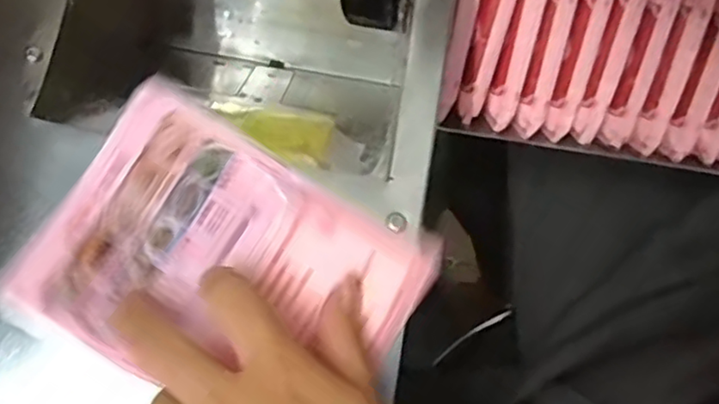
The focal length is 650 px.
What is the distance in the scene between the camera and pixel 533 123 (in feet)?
1.411

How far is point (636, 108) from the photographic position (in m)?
0.422

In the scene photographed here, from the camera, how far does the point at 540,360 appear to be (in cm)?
49.7

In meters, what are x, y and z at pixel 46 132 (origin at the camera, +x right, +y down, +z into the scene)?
(-0.152, -0.034, 0.308)

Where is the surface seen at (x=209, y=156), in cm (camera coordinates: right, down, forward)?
(-7.1, -2.2, 30.2)

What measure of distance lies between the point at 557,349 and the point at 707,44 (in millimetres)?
230

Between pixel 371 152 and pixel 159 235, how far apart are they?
0.414 ft

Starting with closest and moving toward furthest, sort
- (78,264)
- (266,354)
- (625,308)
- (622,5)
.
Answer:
1. (266,354)
2. (78,264)
3. (622,5)
4. (625,308)

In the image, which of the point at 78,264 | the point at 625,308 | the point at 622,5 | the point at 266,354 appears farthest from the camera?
the point at 625,308

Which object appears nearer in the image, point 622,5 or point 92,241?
point 92,241

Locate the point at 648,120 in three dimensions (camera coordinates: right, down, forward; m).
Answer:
(0.184, -0.052, 0.426)

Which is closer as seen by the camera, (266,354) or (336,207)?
(266,354)

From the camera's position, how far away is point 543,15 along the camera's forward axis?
40.1 cm

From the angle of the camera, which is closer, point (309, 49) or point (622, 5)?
point (622, 5)

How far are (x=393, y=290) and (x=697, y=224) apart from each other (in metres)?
0.320

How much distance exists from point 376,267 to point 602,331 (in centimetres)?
25.5

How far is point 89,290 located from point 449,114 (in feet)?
0.809

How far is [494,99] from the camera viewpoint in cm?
42.3

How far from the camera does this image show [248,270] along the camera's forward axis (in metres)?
0.286

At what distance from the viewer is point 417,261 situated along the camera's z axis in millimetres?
297

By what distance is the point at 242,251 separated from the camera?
293 millimetres

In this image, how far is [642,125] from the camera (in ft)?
1.407
